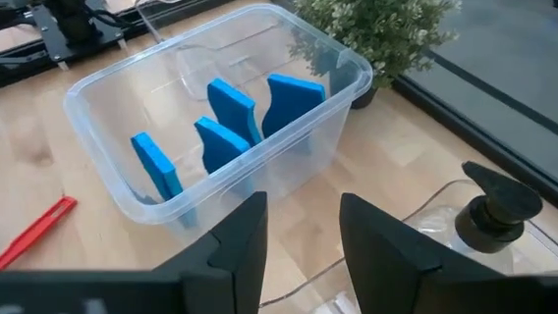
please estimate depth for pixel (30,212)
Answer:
~39 cm
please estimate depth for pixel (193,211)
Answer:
~27 cm
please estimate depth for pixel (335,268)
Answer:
~34 cm
